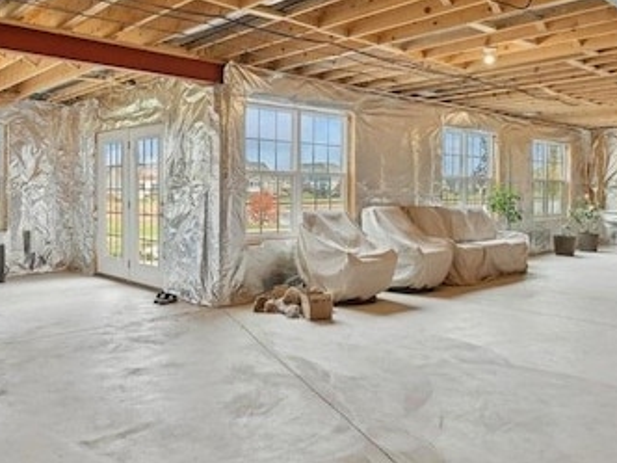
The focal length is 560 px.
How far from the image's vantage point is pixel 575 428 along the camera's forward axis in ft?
9.61

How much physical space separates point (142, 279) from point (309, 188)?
2.27 metres

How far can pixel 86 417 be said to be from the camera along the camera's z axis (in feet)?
9.28

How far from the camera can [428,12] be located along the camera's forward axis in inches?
164

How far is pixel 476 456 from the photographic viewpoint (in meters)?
2.60

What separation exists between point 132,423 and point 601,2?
3987 millimetres

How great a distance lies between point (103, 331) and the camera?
448 cm

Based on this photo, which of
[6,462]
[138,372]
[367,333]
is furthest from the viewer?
[367,333]

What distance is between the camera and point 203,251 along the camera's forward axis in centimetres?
560

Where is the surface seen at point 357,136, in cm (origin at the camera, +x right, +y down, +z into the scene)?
(59, -119, 696)

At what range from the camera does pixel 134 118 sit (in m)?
6.54

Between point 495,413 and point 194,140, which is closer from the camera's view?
point 495,413

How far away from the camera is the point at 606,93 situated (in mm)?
7658

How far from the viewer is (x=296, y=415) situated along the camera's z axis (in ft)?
9.68

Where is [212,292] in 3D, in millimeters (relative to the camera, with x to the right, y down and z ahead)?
(-959, 596, 5527)

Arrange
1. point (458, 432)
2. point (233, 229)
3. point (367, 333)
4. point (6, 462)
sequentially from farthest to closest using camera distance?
point (233, 229), point (367, 333), point (458, 432), point (6, 462)

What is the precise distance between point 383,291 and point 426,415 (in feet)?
10.0

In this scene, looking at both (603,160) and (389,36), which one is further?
(603,160)

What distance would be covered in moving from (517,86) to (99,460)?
21.0 ft

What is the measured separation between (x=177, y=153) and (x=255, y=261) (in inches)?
56.1

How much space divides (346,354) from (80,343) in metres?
1.97

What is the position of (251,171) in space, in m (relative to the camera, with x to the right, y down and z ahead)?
(-0.63, -0.65, 6.03)

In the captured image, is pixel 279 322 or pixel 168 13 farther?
pixel 279 322
